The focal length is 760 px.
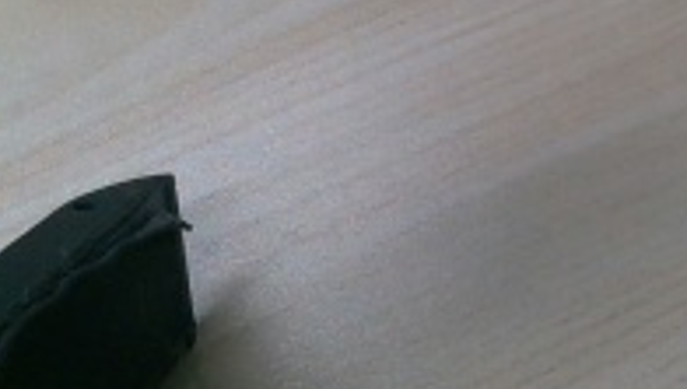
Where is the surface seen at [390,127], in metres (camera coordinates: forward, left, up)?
(0.117, -0.008, 0.010)

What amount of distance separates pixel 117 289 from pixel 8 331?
0.01m

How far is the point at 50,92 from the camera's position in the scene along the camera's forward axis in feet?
0.42

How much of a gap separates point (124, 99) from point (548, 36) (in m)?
0.07

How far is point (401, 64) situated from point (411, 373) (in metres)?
0.05

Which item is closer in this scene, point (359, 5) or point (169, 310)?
point (169, 310)

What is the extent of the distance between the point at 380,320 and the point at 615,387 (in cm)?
3.2

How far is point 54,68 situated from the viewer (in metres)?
0.13

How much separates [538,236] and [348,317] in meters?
0.03

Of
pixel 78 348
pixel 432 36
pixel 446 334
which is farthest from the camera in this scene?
pixel 432 36

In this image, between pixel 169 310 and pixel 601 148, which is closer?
pixel 169 310

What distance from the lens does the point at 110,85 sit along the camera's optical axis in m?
0.13

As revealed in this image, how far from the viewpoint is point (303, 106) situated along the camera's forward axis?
0.12m

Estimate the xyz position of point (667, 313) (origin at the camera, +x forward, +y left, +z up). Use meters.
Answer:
(0.099, -0.044, -0.016)

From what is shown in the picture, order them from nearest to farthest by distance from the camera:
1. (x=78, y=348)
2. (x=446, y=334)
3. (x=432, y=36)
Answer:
(x=78, y=348) < (x=446, y=334) < (x=432, y=36)

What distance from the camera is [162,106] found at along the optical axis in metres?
0.12

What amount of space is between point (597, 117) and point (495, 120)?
0.051 feet

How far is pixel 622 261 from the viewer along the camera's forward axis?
4.04 inches

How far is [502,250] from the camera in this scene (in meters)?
0.11

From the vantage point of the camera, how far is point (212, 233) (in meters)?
0.11

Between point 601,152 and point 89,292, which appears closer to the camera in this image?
point 89,292

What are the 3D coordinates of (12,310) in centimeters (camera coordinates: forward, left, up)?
(6.8, 2.7, -0.9)

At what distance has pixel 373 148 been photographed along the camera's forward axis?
11.6 cm
